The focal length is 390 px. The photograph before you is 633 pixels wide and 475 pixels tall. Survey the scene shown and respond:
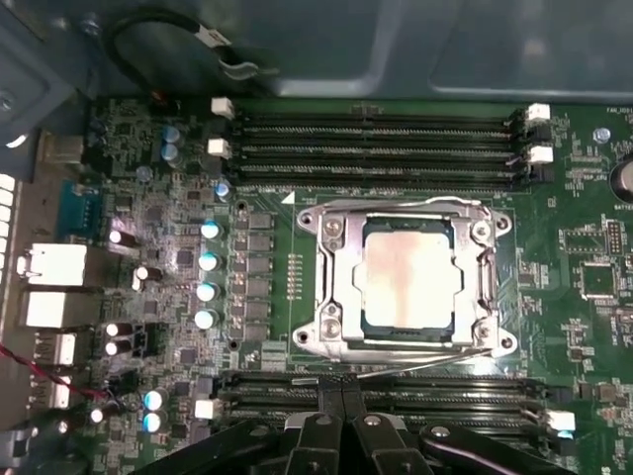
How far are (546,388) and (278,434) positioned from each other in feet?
0.404

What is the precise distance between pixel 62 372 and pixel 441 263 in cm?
17.3

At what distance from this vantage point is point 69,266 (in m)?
0.159

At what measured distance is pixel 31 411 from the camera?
164 millimetres

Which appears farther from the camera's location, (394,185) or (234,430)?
(394,185)

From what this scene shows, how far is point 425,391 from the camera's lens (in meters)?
0.175

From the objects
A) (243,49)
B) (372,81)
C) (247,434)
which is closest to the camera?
(247,434)

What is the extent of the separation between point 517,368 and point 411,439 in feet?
0.311

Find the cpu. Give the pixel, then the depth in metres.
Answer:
(406,276), 0.177 metres

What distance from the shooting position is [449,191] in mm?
191

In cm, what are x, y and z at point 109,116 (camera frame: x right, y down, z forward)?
(-10.5, -6.4, 19.9)

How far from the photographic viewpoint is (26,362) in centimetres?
13.9

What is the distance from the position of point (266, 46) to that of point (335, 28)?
3.1 cm

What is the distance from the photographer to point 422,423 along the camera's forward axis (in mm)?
171

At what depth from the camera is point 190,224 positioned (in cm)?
19.0

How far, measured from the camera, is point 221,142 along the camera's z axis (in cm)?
17.6

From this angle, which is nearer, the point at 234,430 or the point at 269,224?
the point at 234,430

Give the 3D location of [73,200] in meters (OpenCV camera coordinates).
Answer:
(-0.114, -0.020, 0.184)
